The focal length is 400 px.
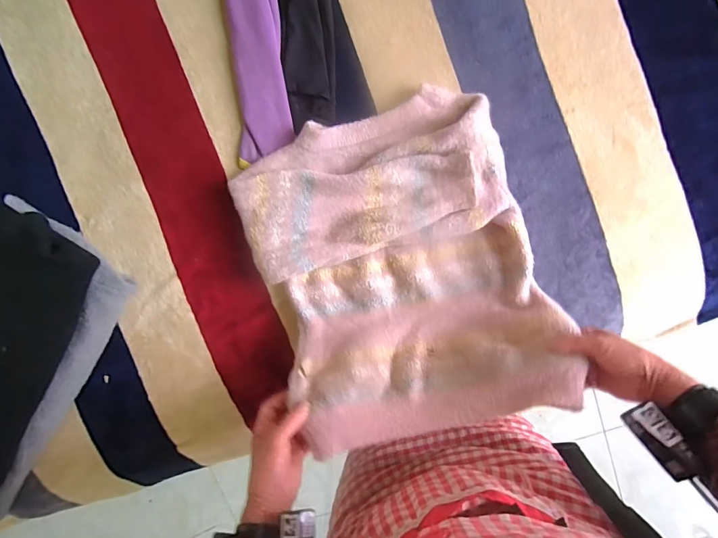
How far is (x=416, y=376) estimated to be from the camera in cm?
51.3

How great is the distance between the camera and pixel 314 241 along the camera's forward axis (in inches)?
21.46

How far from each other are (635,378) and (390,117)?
0.420 meters

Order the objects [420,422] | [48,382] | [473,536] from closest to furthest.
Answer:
[473,536] → [420,422] → [48,382]

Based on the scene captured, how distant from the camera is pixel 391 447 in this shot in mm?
584

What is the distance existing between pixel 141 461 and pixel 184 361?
0.730ft

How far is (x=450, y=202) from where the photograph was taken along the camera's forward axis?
0.524 meters

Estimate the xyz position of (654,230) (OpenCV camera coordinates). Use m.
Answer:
(0.415, -0.054, 0.555)

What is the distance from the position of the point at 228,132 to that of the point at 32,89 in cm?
28.1

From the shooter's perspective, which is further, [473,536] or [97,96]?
[97,96]

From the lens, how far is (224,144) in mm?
572

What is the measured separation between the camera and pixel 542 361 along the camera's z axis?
1.500 ft

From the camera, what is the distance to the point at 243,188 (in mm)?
543

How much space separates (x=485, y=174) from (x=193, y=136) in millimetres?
411

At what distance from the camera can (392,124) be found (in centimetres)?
53.6

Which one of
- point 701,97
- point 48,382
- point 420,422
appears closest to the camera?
point 420,422

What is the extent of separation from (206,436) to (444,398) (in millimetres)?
396

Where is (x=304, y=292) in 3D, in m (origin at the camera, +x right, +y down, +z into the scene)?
(-0.079, 0.035, 0.574)

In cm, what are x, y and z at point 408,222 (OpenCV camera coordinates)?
(6.6, -6.2, 52.4)

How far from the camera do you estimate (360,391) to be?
1.614 feet

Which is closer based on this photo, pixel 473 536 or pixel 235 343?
pixel 473 536

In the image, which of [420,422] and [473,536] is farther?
[420,422]

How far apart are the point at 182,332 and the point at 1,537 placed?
1182mm
